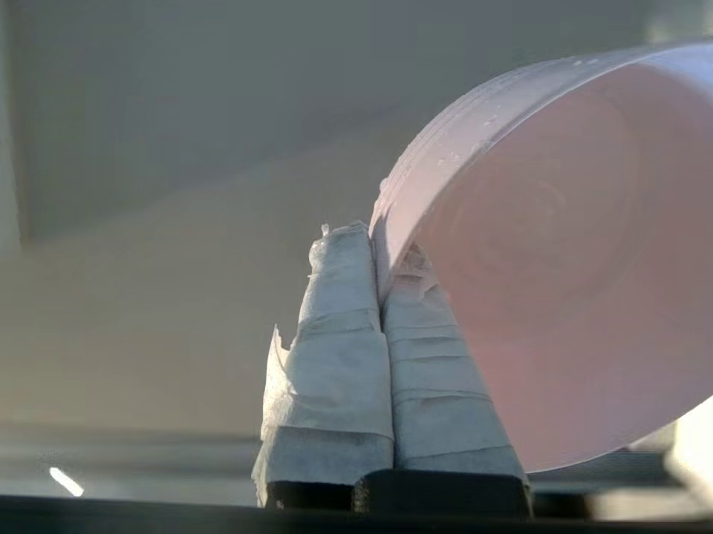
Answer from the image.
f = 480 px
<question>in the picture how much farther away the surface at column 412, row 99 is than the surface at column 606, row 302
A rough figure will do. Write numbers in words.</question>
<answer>Twenty-seven centimetres.</answer>
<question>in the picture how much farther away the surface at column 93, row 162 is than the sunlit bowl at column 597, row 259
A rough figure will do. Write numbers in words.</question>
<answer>Twenty-six centimetres.</answer>
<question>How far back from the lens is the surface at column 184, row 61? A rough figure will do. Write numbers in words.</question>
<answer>Forty-six centimetres.</answer>
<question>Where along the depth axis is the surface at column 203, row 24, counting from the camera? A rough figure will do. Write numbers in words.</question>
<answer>Forty-five centimetres.</answer>
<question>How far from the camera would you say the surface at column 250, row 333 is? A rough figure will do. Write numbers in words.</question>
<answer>Forty-nine centimetres.</answer>
